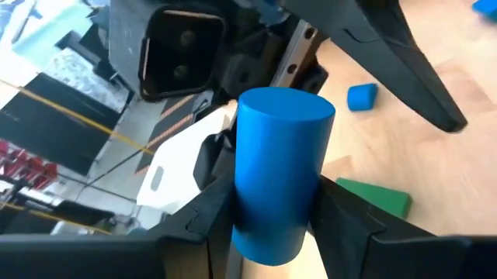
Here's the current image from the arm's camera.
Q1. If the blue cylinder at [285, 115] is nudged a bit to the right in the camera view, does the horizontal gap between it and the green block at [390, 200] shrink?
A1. Yes

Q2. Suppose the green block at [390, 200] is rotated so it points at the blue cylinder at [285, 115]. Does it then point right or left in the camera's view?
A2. Left

